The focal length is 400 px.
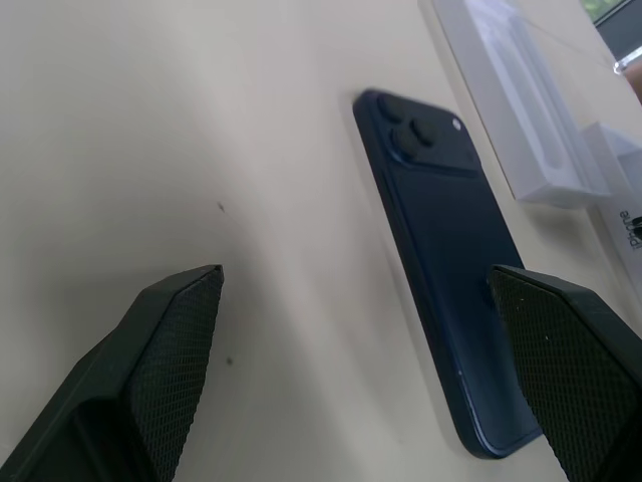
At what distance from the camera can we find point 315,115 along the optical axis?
0.533 feet

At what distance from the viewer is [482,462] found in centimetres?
14.1

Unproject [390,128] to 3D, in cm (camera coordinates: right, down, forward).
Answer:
(3.1, -5.1, 17.4)

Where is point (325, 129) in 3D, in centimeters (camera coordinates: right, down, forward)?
(0.2, -4.7, 16.3)

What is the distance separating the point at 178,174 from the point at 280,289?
4.6 cm

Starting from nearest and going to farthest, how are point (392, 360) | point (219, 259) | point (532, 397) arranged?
1. point (532, 397)
2. point (219, 259)
3. point (392, 360)

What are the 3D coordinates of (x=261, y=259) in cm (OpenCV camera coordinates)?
(-1.8, 0.5, 12.1)

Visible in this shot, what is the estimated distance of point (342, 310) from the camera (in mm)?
132

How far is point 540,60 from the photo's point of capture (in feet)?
1.021

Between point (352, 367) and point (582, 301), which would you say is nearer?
point (582, 301)

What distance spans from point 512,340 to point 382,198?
0.284 ft

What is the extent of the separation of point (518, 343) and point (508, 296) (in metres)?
0.011

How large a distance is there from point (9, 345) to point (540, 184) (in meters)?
0.246

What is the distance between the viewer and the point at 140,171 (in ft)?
0.366

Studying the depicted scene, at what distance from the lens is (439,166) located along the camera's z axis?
0.606 ft

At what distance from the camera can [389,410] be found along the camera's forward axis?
128mm

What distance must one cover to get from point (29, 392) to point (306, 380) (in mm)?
66

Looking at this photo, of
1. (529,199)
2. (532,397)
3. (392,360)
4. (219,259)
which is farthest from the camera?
(529,199)

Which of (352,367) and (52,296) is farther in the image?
(352,367)

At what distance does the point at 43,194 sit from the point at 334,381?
9.4 cm

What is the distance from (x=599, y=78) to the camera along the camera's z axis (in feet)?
1.509

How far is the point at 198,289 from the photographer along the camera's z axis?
0.083m

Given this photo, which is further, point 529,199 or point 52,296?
point 529,199
